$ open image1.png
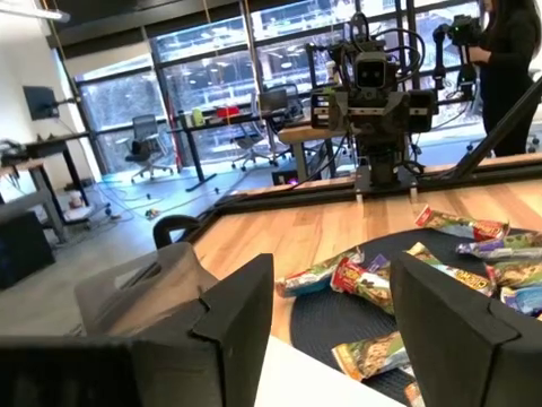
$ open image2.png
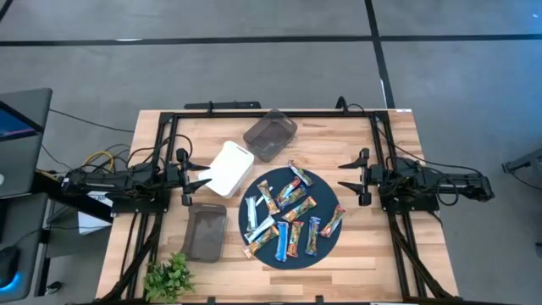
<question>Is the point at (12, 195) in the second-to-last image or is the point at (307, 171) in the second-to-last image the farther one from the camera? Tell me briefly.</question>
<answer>The point at (12, 195) in the second-to-last image is deeper.</answer>
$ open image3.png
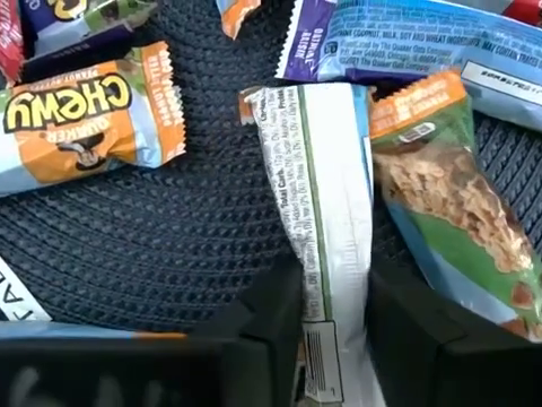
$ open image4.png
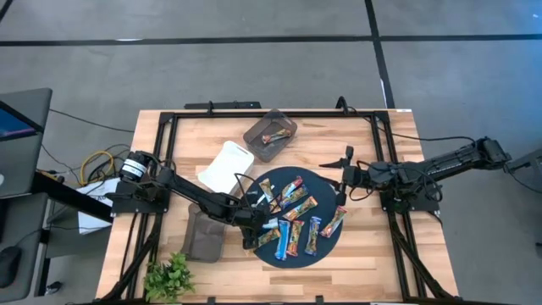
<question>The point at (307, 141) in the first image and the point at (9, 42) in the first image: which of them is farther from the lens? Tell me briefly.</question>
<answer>The point at (9, 42) in the first image, by depth.</answer>
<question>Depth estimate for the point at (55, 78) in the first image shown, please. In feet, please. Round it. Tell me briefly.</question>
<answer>Approximately 14 ft.</answer>
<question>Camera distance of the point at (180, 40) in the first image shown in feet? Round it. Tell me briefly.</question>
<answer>Its depth is about 14 ft.</answer>
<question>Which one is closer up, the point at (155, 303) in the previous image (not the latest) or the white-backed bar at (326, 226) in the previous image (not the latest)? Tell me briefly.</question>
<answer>The white-backed bar at (326, 226) in the previous image (not the latest) sits closer.</answer>
